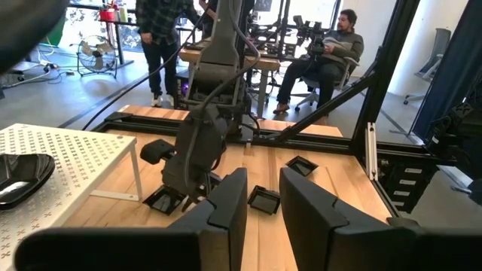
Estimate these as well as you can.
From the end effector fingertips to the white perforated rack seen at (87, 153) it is 355 mm.
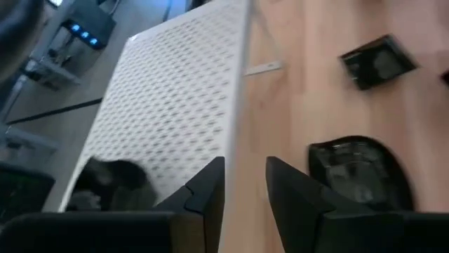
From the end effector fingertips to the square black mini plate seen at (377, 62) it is 264 mm.
